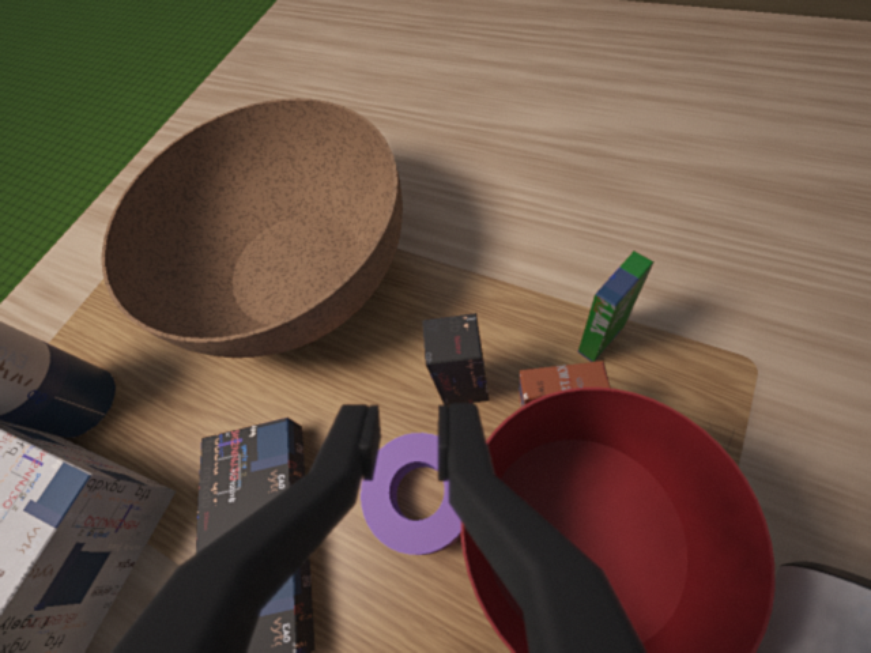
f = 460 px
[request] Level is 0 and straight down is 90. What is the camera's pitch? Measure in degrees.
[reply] 62°.
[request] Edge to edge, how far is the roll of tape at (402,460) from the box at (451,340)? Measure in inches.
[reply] 0.9 inches.
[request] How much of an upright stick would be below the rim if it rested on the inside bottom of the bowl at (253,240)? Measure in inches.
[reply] 2.9 inches.
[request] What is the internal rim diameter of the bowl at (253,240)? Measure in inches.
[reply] 7.6 inches.
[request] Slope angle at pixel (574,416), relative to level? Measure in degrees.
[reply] 87°.
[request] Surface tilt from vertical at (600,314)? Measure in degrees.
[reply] 0°.
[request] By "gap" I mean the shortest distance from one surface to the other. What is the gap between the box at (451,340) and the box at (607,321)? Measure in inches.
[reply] 2.4 inches.
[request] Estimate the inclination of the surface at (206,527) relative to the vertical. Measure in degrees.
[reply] 90°.
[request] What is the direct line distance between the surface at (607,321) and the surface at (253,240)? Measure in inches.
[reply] 11.2 inches.
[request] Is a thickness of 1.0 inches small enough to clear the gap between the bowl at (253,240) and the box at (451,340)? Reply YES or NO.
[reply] YES.
